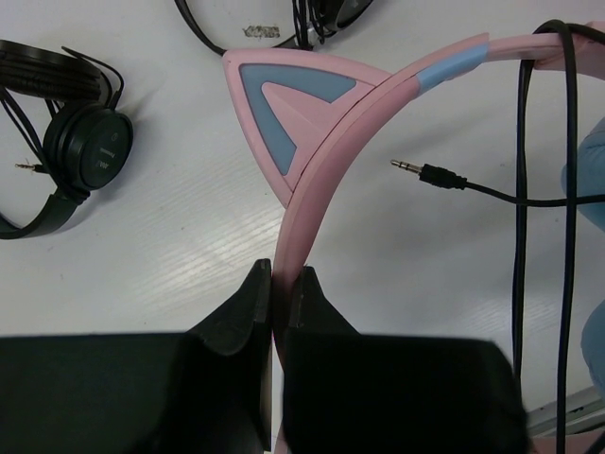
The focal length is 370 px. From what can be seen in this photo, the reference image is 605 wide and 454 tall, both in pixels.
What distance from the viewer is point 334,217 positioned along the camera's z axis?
0.31 meters

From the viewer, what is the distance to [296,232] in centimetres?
12.3

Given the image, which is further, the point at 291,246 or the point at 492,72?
the point at 492,72

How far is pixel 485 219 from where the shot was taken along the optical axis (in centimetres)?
30.5

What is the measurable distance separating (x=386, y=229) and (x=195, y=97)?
0.20 meters

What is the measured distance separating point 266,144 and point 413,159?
0.21 meters

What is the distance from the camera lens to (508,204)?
0.30 meters

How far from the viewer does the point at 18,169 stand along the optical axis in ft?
1.08

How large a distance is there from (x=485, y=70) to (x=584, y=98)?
82 mm

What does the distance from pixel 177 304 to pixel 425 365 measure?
0.32 metres

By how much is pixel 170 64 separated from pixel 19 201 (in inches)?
7.20

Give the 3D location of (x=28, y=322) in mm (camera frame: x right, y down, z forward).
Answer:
(-247, 83, 332)

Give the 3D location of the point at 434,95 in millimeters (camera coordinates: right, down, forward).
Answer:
(109, -112, 305)

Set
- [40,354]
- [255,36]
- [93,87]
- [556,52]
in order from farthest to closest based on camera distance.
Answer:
[255,36] > [93,87] > [556,52] > [40,354]

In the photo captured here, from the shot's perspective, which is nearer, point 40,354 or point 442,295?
point 40,354

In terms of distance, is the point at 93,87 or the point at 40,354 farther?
the point at 93,87

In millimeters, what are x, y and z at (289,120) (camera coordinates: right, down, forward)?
(-4, -35, 119)

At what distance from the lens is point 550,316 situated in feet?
0.99

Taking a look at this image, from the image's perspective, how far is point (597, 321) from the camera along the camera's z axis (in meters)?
0.17

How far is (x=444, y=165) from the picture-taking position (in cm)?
30.6

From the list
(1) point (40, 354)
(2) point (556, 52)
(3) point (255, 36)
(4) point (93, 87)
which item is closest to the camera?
(1) point (40, 354)

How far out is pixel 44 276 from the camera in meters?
0.33

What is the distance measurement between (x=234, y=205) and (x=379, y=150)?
130 millimetres
